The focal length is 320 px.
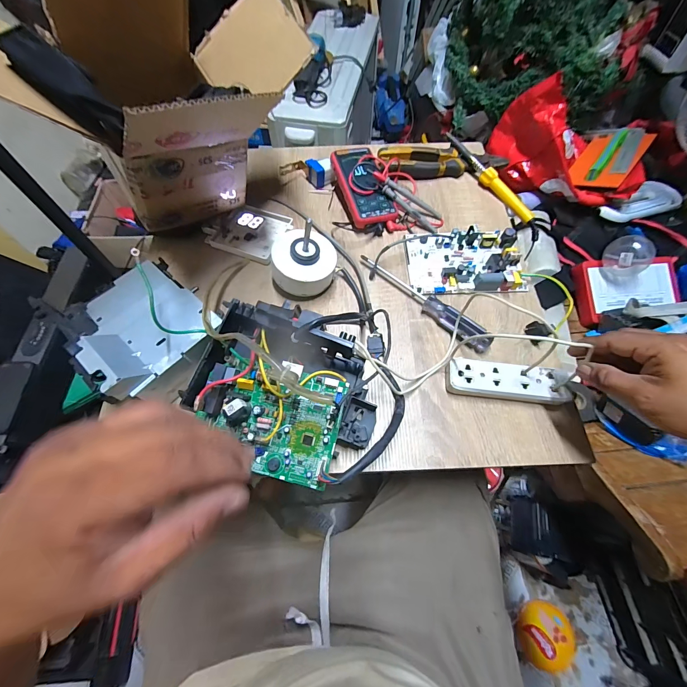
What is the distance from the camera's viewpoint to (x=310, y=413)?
0.35 metres

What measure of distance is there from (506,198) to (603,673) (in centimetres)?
121.1

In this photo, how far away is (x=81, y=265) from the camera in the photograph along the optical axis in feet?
2.89

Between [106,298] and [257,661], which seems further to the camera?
[106,298]

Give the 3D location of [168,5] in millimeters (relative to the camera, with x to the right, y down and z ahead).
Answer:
(-201, -387, 366)

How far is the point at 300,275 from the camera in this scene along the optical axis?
0.42 metres

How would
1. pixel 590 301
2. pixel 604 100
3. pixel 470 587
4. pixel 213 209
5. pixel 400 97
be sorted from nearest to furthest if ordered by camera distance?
1. pixel 470 587
2. pixel 213 209
3. pixel 590 301
4. pixel 604 100
5. pixel 400 97

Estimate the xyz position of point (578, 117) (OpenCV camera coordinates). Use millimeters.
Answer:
(673, -645, 911)

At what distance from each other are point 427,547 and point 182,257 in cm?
56.5

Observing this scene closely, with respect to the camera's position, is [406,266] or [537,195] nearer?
[406,266]

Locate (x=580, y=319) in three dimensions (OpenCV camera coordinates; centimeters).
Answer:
(60.9, -6.3, 82.1)

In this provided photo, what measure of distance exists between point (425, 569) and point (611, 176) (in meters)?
1.03

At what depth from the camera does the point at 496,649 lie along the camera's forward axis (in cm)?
39.2

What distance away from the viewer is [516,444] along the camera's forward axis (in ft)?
1.25

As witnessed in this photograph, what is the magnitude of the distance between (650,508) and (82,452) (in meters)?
0.83

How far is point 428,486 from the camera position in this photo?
1.624ft

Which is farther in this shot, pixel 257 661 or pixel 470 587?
pixel 470 587

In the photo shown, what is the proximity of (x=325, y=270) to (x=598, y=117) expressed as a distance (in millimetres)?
1193

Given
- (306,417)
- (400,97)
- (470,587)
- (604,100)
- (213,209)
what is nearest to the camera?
(306,417)

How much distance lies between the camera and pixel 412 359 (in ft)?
1.41

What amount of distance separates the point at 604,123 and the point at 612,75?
0.780 ft

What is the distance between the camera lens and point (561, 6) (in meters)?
0.81

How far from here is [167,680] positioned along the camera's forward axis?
384 millimetres
